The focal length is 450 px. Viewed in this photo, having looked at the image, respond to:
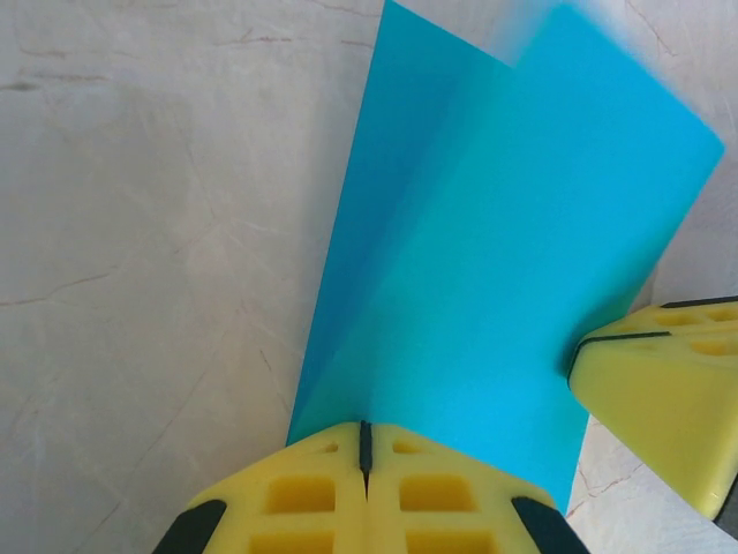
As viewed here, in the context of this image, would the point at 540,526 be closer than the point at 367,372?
Yes

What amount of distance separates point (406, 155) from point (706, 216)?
0.125 meters

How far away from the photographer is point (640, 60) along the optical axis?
11.5cm

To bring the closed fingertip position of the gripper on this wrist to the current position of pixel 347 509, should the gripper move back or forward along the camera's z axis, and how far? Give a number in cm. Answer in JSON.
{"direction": "back", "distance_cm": 3.3}

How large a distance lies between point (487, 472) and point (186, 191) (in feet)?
0.206

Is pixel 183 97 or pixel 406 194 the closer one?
pixel 183 97

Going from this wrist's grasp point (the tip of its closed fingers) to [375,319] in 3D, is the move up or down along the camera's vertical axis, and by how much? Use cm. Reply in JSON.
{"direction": "up", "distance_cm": 2.7}

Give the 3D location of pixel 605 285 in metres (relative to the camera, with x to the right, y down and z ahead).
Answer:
(0.068, 0.002, 0.125)

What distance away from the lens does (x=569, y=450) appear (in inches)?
5.31

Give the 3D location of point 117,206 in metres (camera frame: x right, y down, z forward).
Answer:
(-0.035, -0.010, 0.064)

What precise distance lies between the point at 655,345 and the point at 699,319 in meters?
0.027

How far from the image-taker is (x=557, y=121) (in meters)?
0.102

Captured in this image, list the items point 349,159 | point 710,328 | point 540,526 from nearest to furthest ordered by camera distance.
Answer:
1. point 540,526
2. point 349,159
3. point 710,328

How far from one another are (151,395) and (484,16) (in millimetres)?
92

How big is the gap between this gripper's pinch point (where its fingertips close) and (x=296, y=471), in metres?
0.025

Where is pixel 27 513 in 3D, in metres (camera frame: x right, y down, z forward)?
(-0.049, 0.034, 0.066)

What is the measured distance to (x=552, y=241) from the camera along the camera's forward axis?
110 mm

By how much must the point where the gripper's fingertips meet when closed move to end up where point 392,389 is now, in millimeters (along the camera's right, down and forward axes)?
(6, -12, 2)

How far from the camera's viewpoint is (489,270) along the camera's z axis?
101mm

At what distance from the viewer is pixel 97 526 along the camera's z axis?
0.071 meters

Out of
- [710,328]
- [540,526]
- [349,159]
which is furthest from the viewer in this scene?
[710,328]

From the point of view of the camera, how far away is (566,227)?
4.37 inches

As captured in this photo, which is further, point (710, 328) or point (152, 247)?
point (710, 328)

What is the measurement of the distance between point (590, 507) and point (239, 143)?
0.525 feet

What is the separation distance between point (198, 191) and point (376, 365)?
4.7 centimetres

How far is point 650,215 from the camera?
0.427 ft

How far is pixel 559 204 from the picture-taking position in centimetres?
10.8
